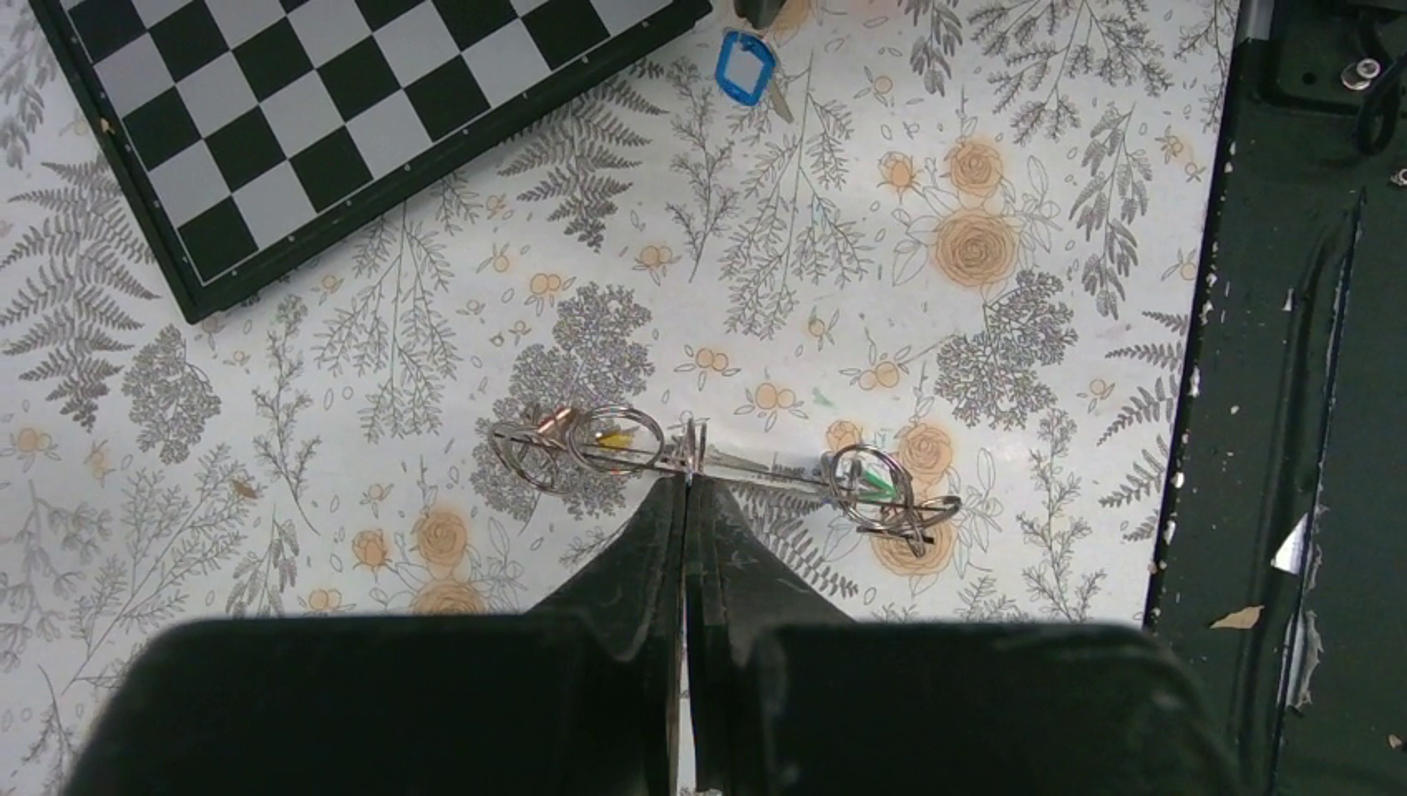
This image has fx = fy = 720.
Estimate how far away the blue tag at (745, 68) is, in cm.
38.0
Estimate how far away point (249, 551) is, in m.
0.377
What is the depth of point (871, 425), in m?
0.355
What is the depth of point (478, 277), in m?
0.378
